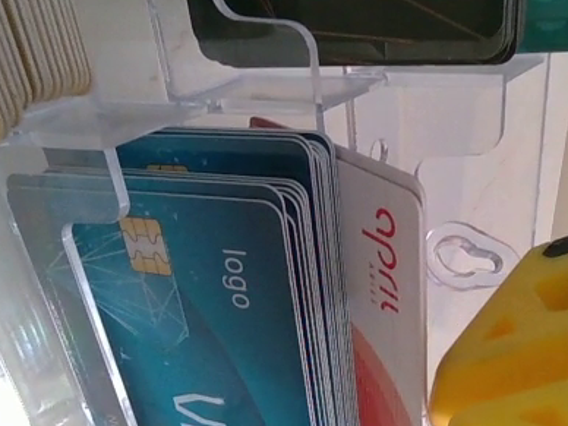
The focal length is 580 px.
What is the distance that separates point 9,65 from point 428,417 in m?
0.087

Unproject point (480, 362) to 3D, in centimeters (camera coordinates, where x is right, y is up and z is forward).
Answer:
(3.4, -2.6, 9.6)

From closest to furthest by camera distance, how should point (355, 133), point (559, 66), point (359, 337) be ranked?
point (359, 337), point (355, 133), point (559, 66)

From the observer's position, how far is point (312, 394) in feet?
0.346

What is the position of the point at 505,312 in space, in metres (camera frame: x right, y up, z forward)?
(0.041, -0.018, 0.103)

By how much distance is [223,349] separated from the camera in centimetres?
10.7

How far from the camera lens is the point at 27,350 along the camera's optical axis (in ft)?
0.469

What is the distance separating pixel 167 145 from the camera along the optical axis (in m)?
0.101

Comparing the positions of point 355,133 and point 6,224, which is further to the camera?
point 355,133

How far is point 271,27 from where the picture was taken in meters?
0.099

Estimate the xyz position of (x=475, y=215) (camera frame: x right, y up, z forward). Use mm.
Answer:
(131, -2, 385)

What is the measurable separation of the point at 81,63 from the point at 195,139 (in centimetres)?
2.1

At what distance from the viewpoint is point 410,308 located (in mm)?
98

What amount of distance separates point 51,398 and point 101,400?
0.031 metres

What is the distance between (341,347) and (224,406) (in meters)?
0.027

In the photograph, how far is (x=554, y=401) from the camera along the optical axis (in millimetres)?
82

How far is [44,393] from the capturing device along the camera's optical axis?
149 mm

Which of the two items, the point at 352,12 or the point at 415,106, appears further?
the point at 415,106

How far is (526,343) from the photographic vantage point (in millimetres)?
95

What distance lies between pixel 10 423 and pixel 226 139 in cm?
9.8

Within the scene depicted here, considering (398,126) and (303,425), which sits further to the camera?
(398,126)

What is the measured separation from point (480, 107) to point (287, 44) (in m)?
0.285

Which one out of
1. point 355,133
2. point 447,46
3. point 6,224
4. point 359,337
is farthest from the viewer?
point 355,133
